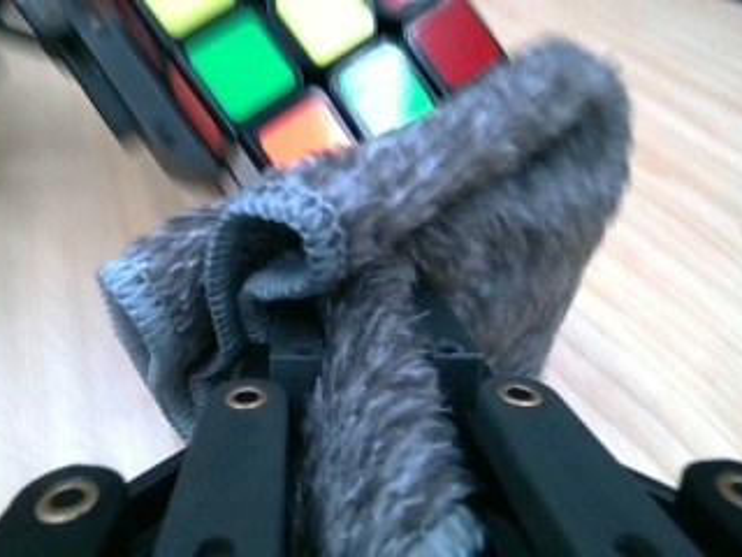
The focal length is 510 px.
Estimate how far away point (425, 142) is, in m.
0.086
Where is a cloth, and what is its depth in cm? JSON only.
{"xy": [379, 305], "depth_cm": 8.1}
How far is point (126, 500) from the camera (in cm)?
6.0
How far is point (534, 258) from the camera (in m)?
0.100
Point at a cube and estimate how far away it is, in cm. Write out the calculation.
Location: (286, 70)
Endpoints: (206, 88), (275, 41)
Span in pixels = sqrt((275 - 206)^2 + (88 - 41)^2) = 83 px
Actual span ≈ 2.2 cm
Distance from the camera = focal length * actual span / span in pixels = 510 * 2.2 / 83 = 13.5 cm
